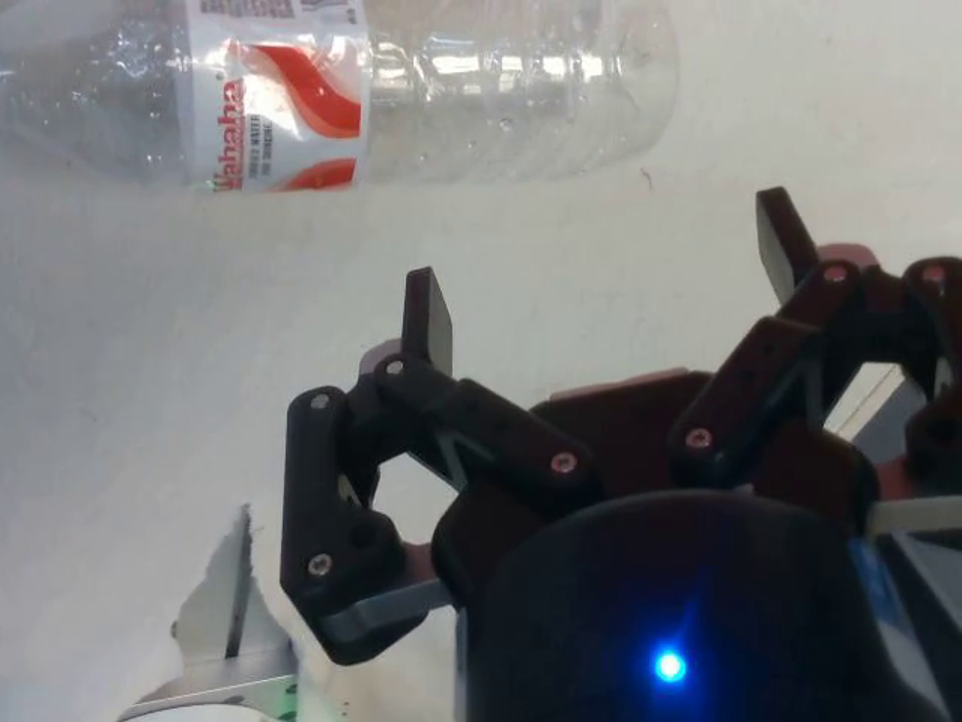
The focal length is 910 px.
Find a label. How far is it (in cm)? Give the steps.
Pixel: (283, 107)
Edges: (178, 95), (369, 95)
Span in the image = 369 - 178 = 191 px
Physical span ~ 5.1 cm
Depth = focal length * physical span / span in the image = 910 * 5.1 / 191 = 24.3 cm
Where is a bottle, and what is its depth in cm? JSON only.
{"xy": [496, 91], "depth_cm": 27.5}
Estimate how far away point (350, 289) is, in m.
0.393
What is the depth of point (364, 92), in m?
0.259
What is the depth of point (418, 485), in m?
0.516
